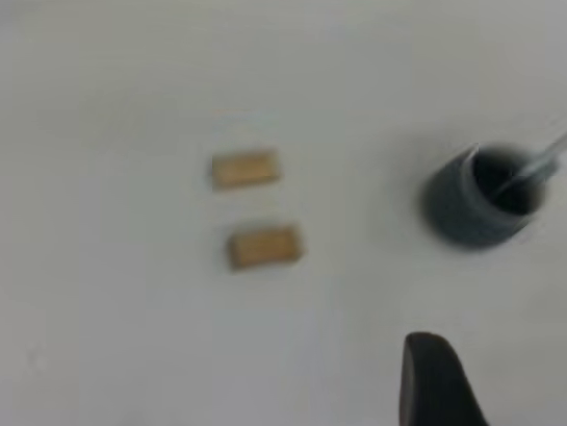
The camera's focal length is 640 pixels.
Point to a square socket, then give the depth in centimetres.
I don't see a square socket.
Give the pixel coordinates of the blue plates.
I can't spot any blue plates.
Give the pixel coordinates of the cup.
466,214
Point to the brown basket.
I'd need a view that shows the brown basket, and this one doesn't.
